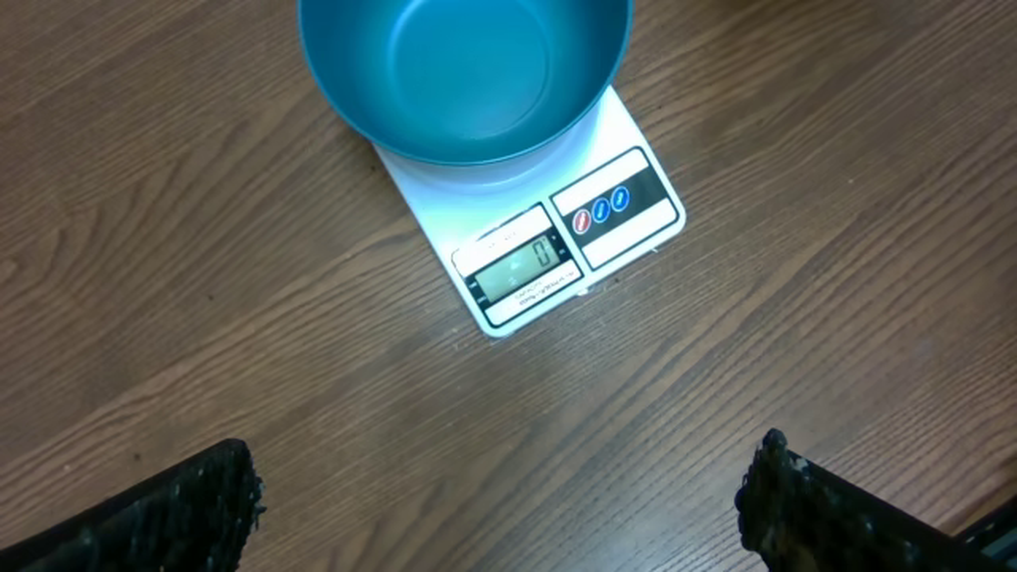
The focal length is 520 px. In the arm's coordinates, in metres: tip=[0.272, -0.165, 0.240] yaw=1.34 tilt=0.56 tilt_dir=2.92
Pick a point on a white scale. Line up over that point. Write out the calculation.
White scale: at (537, 221)
Where the gripper would land: (510, 377)
Error right in the picture ~ 0.017 m
Error up in the picture ~ 0.099 m
Picture right, in the arm's axes = (cos(yaw), sin(yaw)) = (cos(1.34), sin(1.34)) = (0.229, 0.973)
Picture up, in the arm's axes = (-sin(yaw), cos(yaw)) = (-0.973, 0.229)
Move = error right * picture right + error up * picture up = 0.017 * (0.229, 0.973) + 0.099 * (-0.973, 0.229) = (-0.092, 0.039) m
Target = tip + move = (0.272, -0.165) + (-0.092, 0.039) = (0.180, -0.126) m
Distance to move = sqrt((-0.092)**2 + 0.039**2) = 0.100 m
Already lined up (within 0.02 m)? 0.100 >= 0.02, so no
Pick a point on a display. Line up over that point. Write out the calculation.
Display: at (534, 259)
Where the gripper would land: (510, 377)
Error right in the picture ~ 0.015 m
Error up in the picture ~ 0.075 m
Picture right, in the arm's axes = (cos(yaw), sin(yaw)) = (cos(1.34), sin(1.34)) = (0.229, 0.973)
Picture up, in the arm's axes = (-sin(yaw), cos(yaw)) = (-0.973, 0.229)
Move = error right * picture right + error up * picture up = 0.015 * (0.229, 0.973) + 0.075 * (-0.973, 0.229) = (-0.070, 0.032) m
Target = tip + move = (0.272, -0.165) + (-0.070, 0.032) = (0.202, -0.133) m
Distance to move = sqrt((-0.070)**2 + 0.032**2) = 0.077 m
Already lined up (within 0.02 m)? 0.077 >= 0.02, so no
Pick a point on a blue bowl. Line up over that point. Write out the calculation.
Blue bowl: at (461, 78)
Where the gripper would land: (510, 377)
Error right in the picture ~ -0.031 m
Error up in the picture ~ 0.186 m
Picture right, in the arm's axes = (cos(yaw), sin(yaw)) = (cos(1.34), sin(1.34)) = (0.229, 0.973)
Picture up, in the arm's axes = (-sin(yaw), cos(yaw)) = (-0.973, 0.229)
Move = error right * picture right + error up * picture up = -0.031 * (0.229, 0.973) + 0.186 * (-0.973, 0.229) = (-0.188, 0.012) m
Target = tip + move = (0.272, -0.165) + (-0.188, 0.012) = (0.084, -0.153) m
Distance to move = sqrt((-0.188)**2 + 0.012**2) = 0.188 m
Already lined up (within 0.02 m)? 0.188 >= 0.02, so no
